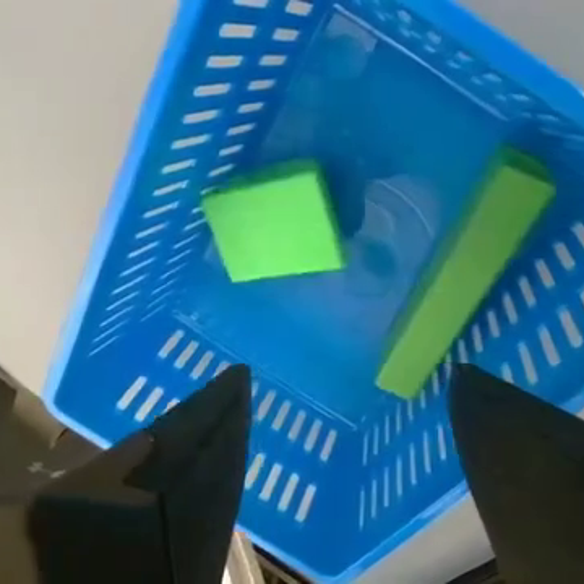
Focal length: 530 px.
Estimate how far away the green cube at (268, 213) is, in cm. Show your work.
Actual size ≈ 3.1 cm
Edge pixels: (256, 174), (290, 277)
Size in pixels = √((290 - 256)² + (277 - 174)²) = 108 px
Depth = focal length × actual size / size in pixels = 530 × 3.1 / 108 = 15.2 cm
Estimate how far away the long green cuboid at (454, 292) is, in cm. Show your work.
Actual size ≈ 7.8 cm
Edge pixels: (394, 395), (534, 157)
Size in pixels = √((534 - 394)² + (395 - 157)²) = 276 px
Depth = focal length × actual size / size in pixels = 530 × 7.8 / 276 = 15.0 cm
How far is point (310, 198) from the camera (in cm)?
13.8
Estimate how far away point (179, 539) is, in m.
0.063
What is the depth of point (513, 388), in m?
0.090
